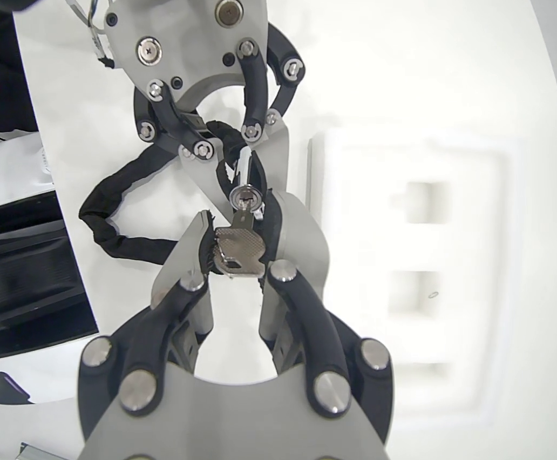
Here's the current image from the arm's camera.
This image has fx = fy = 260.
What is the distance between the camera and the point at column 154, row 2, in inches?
About 3.6 inches from the camera.

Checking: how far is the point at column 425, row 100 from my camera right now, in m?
It's 0.287 metres away.

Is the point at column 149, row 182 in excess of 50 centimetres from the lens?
No.

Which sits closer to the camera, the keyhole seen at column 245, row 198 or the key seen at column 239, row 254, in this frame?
Going with the key.

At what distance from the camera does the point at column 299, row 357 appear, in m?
That's 0.072 metres.

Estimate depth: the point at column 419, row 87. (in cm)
It's roughly 28.5 centimetres from the lens.

